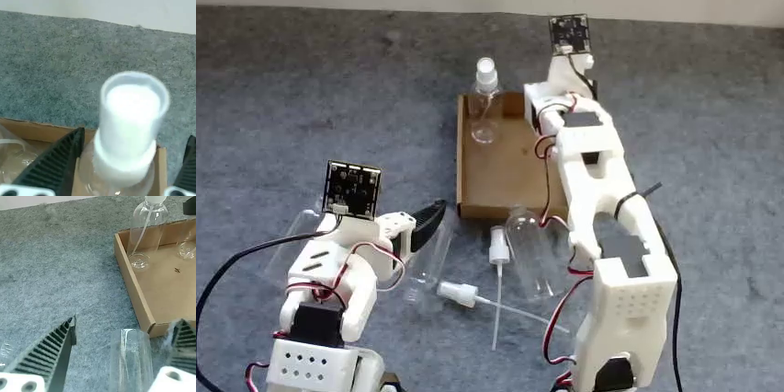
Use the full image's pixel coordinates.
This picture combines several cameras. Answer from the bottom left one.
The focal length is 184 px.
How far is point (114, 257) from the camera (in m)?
0.30
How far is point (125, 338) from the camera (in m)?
0.22
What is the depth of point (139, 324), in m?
0.23
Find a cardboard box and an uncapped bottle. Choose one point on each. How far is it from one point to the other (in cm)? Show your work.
Cardboard box: pixel (134, 286), depth ≈ 21.9 cm
Uncapped bottle: pixel (130, 359), depth ≈ 20.9 cm
Gap in the image plane ≈ 8.4 cm
Depth gap = 21.9 − 20.9 = 1.0 cm
Distance = √(gap in the image plane² + depth gap²) = √(8.4² + 1.0²) = 8.5 cm
